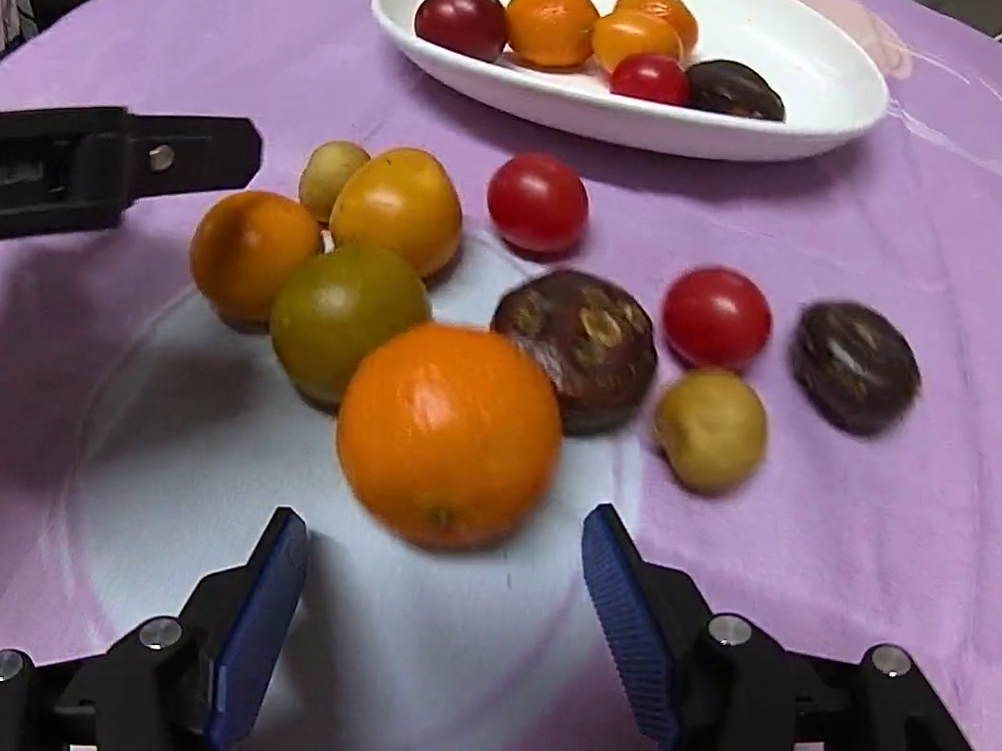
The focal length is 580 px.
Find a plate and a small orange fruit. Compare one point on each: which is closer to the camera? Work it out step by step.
Plate: at (832, 88), depth ≈ 22.2 cm
Small orange fruit: at (448, 429), depth ≈ 10.0 cm
Comparison: 10.0 < 22.2
Closer to the camera: small orange fruit
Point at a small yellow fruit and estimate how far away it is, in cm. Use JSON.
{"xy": [332, 165], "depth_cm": 17.6}
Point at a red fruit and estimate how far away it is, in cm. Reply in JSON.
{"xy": [716, 314], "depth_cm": 13.2}
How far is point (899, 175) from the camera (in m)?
0.20
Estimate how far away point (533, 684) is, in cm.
10.8
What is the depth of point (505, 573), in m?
0.12
